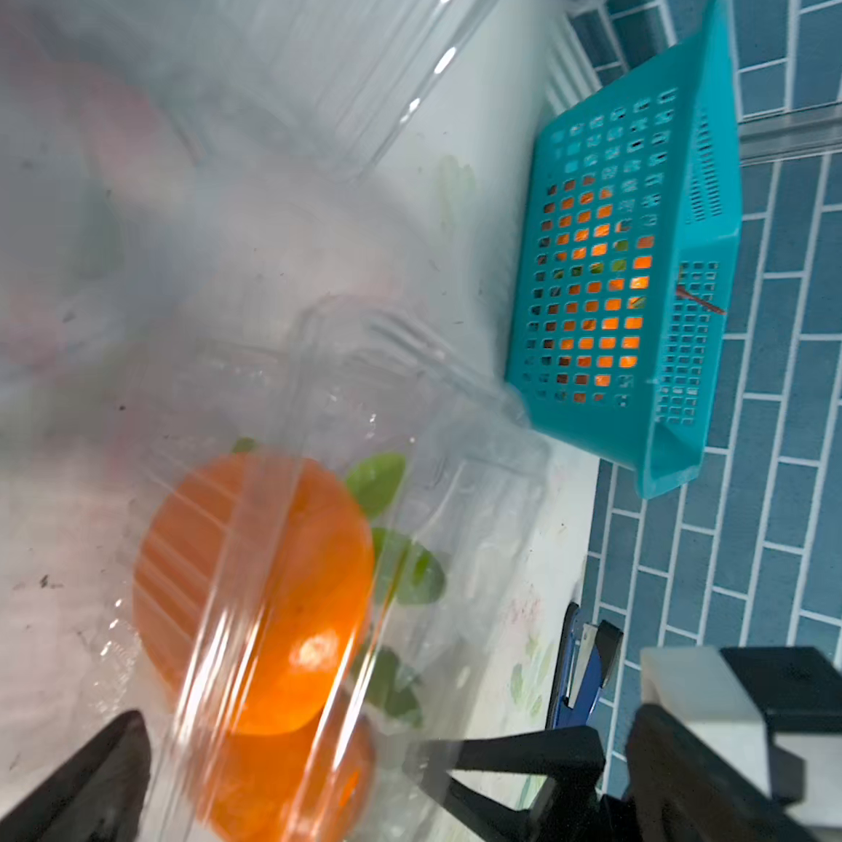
To line the gripper up with the teal basket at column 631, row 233 in its own frame, it must move 5.7cm up.
The lateral correction needed for the teal basket is to the right.
The forward offset of the teal basket from the gripper's fingertips along the approach axis is 23.9cm.
